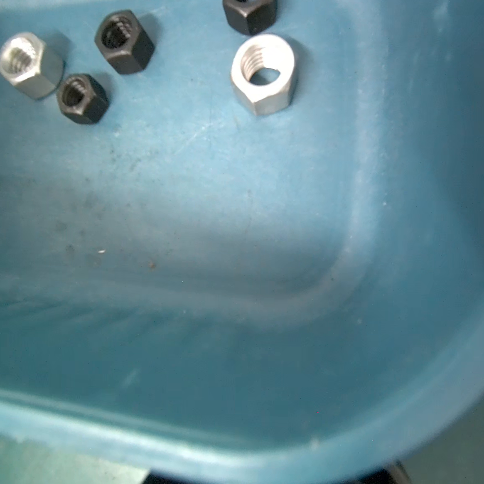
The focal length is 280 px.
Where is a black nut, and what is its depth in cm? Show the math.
Position in the image: (125, 44)
Endpoints: (104, 56), (144, 30)
Span in pixels = sqrt((144 - 104)**2 + (56 - 30)**2) = 48 px
Physical span ~ 2.1 cm
Distance = focal length * physical span / span in pixels = 280 * 2.1 / 48 = 12.2 cm
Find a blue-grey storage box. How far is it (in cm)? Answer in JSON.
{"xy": [202, 292], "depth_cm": 11.4}
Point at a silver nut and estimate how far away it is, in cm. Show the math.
Position in the image: (28, 63)
Endpoints: (13, 85), (47, 46)
Span in pixels = sqrt((47 - 13)**2 + (85 - 46)**2) = 52 px
Physical span ~ 2.3 cm
Distance = focal length * physical span / span in pixels = 280 * 2.3 / 52 = 12.4 cm
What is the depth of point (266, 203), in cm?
11.4
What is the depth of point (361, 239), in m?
0.10
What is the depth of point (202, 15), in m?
0.13
